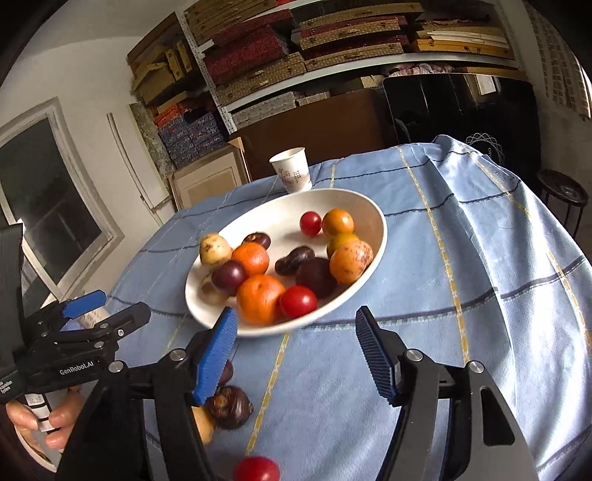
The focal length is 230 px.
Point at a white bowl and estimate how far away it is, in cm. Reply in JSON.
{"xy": [381, 229], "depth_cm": 22.5}
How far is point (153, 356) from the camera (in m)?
0.233
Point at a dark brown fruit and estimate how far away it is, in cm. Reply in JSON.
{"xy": [231, 407], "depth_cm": 14.2}
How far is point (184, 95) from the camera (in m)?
1.211
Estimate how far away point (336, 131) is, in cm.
108.1
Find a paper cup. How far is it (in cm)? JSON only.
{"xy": [292, 174], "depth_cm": 42.4}
